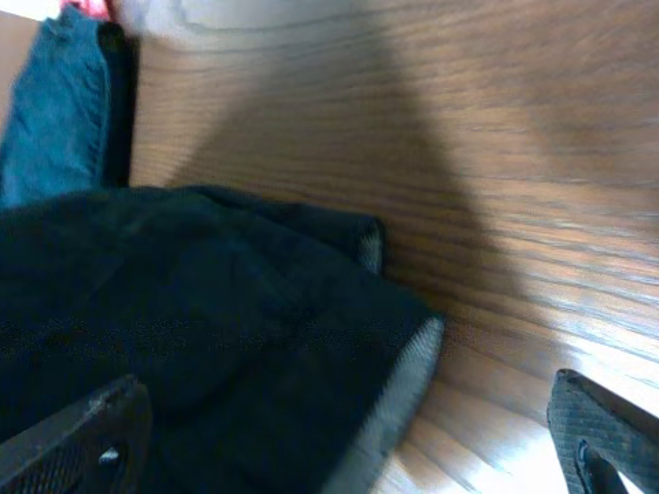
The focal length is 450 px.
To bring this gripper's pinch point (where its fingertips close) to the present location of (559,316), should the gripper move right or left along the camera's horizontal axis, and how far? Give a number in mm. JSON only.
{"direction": "right", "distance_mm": 67}

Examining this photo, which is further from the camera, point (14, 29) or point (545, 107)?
point (14, 29)

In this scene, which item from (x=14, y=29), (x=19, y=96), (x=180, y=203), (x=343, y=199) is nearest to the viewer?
(x=343, y=199)

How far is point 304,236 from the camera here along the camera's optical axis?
0.196m

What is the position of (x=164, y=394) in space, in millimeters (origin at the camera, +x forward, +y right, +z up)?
(146, -54, -48)

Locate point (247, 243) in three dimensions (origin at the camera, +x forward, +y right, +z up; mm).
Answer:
(201, -36, 2)

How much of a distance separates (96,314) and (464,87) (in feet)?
0.519

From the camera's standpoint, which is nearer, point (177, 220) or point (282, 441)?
point (282, 441)

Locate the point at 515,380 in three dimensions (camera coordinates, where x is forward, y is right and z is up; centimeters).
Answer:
(14.5, 6.2, -4.4)

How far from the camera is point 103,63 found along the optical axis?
411 mm

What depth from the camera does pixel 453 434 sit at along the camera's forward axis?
6.46 inches

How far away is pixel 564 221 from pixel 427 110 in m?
0.068

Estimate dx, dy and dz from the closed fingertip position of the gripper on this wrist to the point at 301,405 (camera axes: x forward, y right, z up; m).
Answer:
(0.046, -0.012, -0.015)

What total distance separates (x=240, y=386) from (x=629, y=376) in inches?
4.60

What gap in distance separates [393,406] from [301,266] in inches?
2.59

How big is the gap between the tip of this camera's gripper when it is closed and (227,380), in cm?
6.8

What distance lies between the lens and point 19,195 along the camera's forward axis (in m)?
0.487

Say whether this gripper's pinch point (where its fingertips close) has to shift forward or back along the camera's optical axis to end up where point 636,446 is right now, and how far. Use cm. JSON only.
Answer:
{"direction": "back", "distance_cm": 3.0}

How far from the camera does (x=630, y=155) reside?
11.8 centimetres

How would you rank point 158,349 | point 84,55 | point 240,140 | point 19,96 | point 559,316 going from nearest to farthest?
point 559,316 → point 158,349 → point 240,140 → point 84,55 → point 19,96

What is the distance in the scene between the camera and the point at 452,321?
0.164m

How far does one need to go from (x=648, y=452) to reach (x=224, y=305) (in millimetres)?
141

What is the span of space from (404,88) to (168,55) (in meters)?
0.269

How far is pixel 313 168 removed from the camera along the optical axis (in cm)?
22.5

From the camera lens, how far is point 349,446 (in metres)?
0.129

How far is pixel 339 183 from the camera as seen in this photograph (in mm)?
210

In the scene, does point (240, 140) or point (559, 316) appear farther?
point (240, 140)
